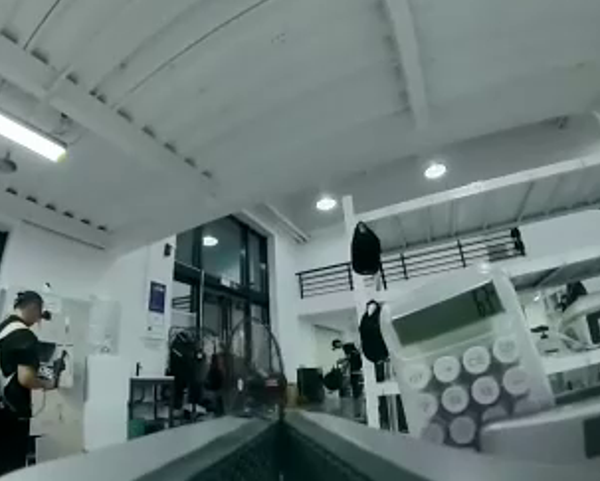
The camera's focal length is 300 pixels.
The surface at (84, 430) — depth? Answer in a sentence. The camera is 2.12m from the surface at (84, 430).
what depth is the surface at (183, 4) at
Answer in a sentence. I'd say 1.32m.
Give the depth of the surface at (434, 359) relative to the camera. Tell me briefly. Maybe 0.17m.
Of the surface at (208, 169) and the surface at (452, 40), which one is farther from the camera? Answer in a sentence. The surface at (208, 169) is more distant.
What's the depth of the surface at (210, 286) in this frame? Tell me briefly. Around 5.65m.
